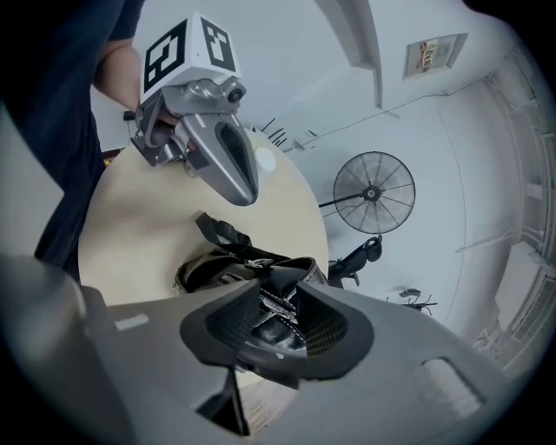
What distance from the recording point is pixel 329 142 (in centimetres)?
136.9

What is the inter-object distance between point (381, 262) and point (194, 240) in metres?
2.025

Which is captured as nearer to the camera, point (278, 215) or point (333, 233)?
point (278, 215)

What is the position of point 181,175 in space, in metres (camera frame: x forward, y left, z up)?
(0.289, 0.257, 0.111)

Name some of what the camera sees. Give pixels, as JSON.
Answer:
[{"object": "zipper strip", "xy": [275, 305]}]

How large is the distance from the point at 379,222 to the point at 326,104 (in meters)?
1.168

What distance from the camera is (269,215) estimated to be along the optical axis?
490 mm

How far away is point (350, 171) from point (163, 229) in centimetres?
140.7

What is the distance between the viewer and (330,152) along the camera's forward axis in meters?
1.409

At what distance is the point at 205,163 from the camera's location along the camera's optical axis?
107 millimetres

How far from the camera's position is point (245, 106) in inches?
30.42

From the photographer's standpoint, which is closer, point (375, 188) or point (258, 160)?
point (258, 160)

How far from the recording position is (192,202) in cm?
30.2

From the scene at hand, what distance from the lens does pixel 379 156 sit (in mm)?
945

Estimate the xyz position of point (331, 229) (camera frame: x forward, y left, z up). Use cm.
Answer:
(180.1, -75.4, -16.9)

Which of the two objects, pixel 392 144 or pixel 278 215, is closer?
pixel 278 215

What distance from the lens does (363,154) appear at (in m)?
1.028

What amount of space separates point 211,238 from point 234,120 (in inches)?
9.10
